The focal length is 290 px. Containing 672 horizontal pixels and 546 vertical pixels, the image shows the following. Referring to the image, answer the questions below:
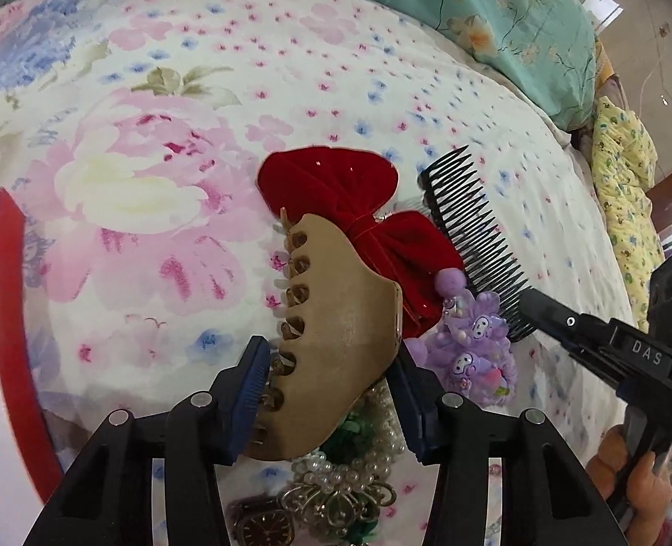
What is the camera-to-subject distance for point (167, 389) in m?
0.101

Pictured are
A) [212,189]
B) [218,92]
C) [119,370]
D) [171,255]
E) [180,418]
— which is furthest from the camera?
[218,92]

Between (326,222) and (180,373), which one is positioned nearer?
(180,373)

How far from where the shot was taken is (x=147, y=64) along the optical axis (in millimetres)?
137

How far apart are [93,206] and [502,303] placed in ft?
0.787

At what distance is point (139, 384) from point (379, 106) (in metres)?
0.252

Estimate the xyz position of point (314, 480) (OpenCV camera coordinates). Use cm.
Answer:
(-0.9, 9.2, 10.6)

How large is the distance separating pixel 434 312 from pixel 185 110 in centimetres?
19.2

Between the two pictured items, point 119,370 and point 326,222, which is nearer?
point 119,370

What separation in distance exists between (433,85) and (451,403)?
1.074 feet

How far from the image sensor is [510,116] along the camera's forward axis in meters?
0.348

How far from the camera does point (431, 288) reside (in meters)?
0.156

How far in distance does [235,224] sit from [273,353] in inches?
2.59

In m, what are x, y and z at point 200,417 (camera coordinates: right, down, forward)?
(-0.037, 0.040, 0.067)

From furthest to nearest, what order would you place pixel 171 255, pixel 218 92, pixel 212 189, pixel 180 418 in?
pixel 218 92, pixel 212 189, pixel 171 255, pixel 180 418

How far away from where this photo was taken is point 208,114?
0.156m

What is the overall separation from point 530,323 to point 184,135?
244mm

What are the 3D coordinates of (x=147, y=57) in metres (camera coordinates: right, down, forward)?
(-0.138, -0.159, 0.138)

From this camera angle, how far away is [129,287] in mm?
103

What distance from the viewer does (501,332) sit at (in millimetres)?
142

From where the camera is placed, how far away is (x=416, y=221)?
173mm

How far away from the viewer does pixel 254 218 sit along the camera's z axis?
0.483ft

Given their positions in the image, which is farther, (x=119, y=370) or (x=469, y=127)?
(x=469, y=127)
